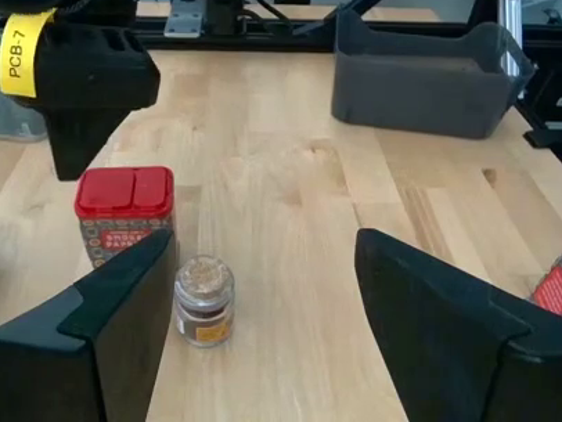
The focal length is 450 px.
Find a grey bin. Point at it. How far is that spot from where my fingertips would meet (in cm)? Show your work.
Where the fingertips would meet: at (264, 255), depth ≈ 11.0 cm
Grey bin: at (420, 83), depth ≈ 45.9 cm
Ahead = object depth - fingertip depth = 45.9 - 11.0 = 34.9 cm
Right of the fingertips ≈ 19.3 cm
Down from the fingertips ≈ -11.5 cm
Distance = √(ahead² + right² + down²) = √(34.9² + 19.3² + (-11.5)²) = 41.5 cm
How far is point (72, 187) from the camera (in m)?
0.424
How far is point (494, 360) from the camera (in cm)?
6.0
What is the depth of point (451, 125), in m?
0.483
